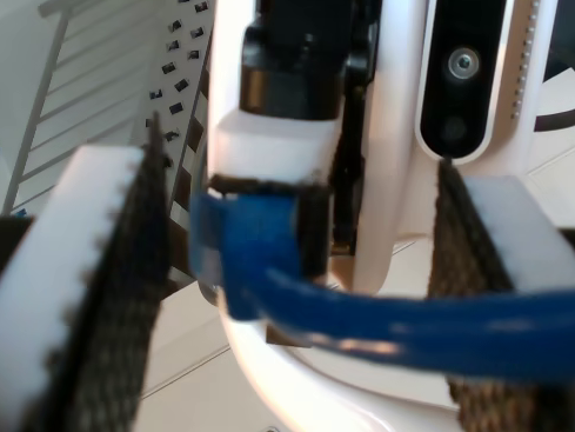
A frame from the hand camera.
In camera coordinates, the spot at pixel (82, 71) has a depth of 11.6 ft.
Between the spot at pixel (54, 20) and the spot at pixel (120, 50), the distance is 1.4 ft.
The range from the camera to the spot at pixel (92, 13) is 11.7 ft.
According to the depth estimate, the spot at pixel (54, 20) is 11.9 ft from the camera.
